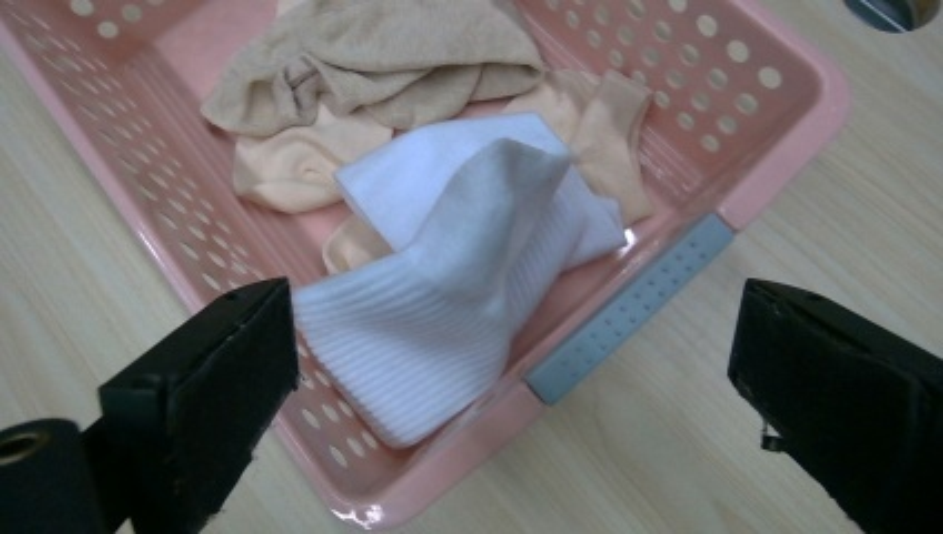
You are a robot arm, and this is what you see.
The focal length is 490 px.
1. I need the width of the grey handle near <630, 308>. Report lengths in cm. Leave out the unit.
1.2
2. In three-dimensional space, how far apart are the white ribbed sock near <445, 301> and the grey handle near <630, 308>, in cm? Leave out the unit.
5.5
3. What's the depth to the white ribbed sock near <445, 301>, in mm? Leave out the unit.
150
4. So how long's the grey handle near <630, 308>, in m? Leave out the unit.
0.077
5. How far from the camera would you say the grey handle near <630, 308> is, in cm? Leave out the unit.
14.3
